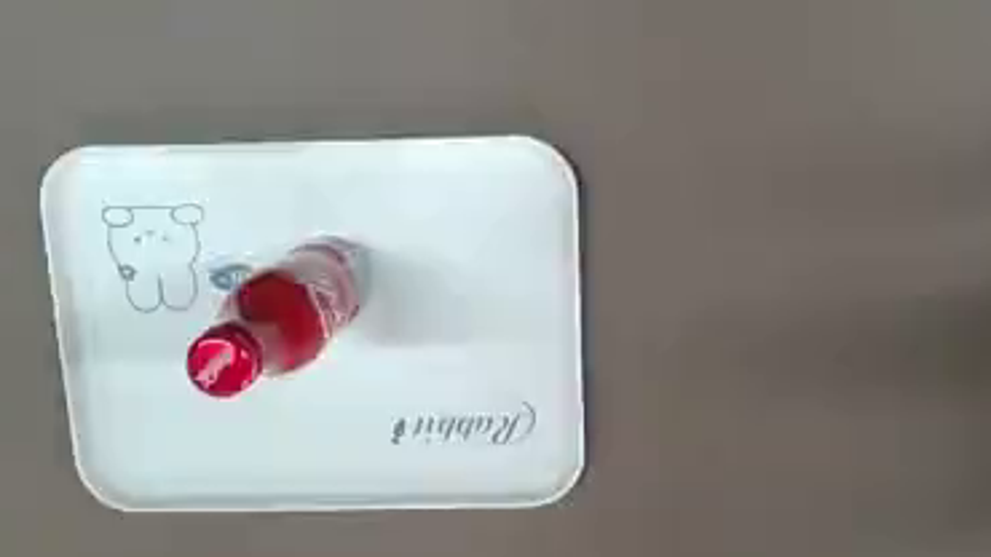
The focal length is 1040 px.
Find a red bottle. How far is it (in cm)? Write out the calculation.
Pixel: (287, 309)
Opposite edges: (244, 284), (314, 354)
Span in the image = sqrt((314 - 244)**2 + (354 - 284)**2) = 99 px
Real span ~ 4.6 cm
Depth = focal length * real span / span in the image = 1040 * 4.6 / 99 = 48.3 cm
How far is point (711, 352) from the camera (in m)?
0.619
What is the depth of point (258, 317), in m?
0.464
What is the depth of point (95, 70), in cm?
58.5
